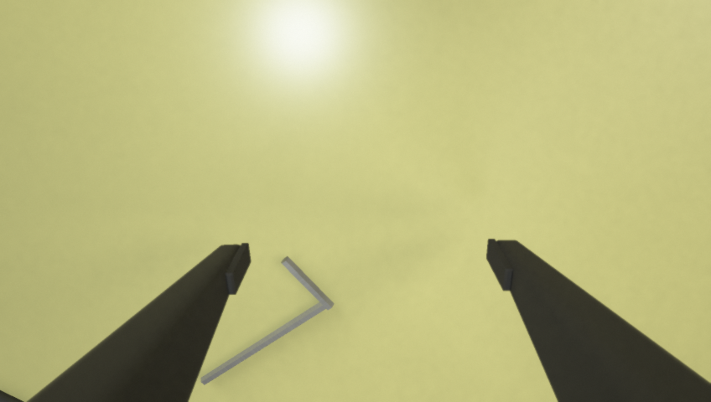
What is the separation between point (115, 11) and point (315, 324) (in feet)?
0.372

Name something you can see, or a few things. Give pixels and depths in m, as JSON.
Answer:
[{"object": "hex key", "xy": [282, 329], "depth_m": 0.155}]

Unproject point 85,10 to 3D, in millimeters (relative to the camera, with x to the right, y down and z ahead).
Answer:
(-71, -50, 116)

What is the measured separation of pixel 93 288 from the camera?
0.154m

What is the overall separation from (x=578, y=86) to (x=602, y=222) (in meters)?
0.044

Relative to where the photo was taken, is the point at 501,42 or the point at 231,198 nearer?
the point at 501,42

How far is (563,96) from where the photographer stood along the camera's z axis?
120mm

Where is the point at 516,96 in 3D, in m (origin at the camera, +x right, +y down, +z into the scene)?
(0.044, -0.029, 0.121)

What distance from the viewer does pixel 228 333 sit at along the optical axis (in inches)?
6.31

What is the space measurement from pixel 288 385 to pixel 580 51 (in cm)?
14.9

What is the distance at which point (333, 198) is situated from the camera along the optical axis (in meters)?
0.136

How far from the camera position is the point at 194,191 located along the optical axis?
5.39 inches

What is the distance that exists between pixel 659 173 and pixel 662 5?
0.046 m

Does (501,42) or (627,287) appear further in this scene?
(627,287)

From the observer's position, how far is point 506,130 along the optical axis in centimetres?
12.5

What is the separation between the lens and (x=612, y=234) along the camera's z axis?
13.7 cm

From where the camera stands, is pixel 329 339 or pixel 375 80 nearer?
pixel 375 80

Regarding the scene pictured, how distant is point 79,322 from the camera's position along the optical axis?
0.161m
